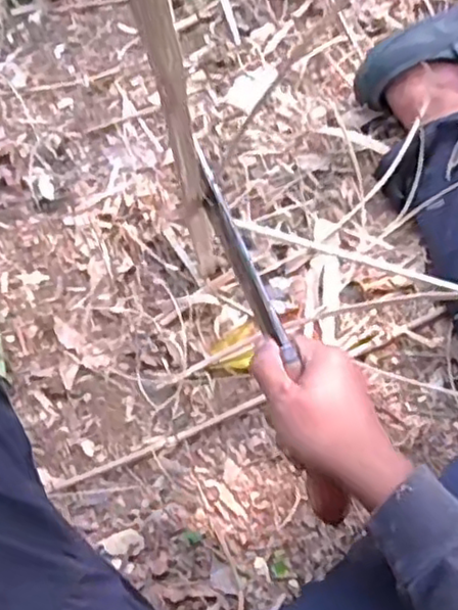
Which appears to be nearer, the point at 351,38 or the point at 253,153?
the point at 253,153

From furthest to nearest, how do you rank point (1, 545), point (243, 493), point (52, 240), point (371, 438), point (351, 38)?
point (351, 38) → point (52, 240) → point (243, 493) → point (371, 438) → point (1, 545)

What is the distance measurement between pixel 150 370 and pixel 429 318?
29.1cm

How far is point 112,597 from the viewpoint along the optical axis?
0.36m

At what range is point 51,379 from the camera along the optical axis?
67.5cm

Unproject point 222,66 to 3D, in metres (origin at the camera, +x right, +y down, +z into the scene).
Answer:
(-0.008, -0.271, 0.817)

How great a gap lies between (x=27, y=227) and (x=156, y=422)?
252 millimetres

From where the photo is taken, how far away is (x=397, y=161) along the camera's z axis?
0.75 metres

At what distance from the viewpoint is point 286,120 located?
79.2cm

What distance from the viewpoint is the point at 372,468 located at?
1.418 feet

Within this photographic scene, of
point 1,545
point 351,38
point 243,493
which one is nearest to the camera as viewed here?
point 1,545

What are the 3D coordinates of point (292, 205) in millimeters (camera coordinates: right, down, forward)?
(69, -106, 759)

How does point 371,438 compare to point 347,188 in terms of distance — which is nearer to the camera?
point 371,438

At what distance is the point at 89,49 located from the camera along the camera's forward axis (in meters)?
0.82

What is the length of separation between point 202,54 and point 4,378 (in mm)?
435

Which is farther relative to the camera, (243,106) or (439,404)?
(243,106)

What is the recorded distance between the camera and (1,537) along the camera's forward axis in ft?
0.96

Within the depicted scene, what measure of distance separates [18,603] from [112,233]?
0.49 meters

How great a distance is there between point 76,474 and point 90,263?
0.736 ft

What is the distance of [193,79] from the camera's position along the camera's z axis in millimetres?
806

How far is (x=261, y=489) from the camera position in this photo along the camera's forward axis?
629 millimetres

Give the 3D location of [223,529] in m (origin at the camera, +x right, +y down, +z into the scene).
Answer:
(-0.005, 0.203, 0.603)

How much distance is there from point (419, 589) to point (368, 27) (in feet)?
2.25
